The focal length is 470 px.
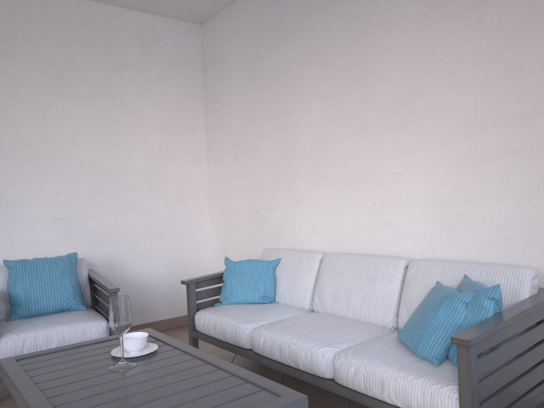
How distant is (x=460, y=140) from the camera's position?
253 centimetres

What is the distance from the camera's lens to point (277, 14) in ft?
12.1

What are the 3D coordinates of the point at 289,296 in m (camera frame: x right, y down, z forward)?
(0.12, 0.63, 3.21)

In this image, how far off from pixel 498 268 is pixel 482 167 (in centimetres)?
55

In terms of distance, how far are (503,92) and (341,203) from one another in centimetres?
124

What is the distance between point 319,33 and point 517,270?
2083 mm

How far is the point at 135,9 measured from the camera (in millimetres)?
4201

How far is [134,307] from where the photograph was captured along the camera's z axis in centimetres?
413

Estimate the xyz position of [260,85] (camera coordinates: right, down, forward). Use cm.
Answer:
(-10, -99, 391)

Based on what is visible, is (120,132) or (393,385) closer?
(393,385)

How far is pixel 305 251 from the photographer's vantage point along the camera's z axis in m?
3.29

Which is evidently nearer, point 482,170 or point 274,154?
point 482,170

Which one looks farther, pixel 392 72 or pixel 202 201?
pixel 202 201

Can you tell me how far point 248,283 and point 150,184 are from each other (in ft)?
5.00

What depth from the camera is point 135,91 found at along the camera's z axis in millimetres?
4200

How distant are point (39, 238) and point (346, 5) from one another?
2.87m

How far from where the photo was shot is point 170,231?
14.3ft

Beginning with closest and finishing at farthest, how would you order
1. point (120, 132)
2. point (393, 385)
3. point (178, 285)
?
point (393, 385)
point (120, 132)
point (178, 285)

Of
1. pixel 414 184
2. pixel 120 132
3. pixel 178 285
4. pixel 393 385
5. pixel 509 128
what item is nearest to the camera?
pixel 393 385

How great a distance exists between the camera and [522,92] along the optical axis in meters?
2.27

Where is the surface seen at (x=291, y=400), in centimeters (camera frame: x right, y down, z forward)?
(6, 62, 150)

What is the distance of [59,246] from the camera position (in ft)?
12.4

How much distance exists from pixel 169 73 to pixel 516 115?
3122 millimetres
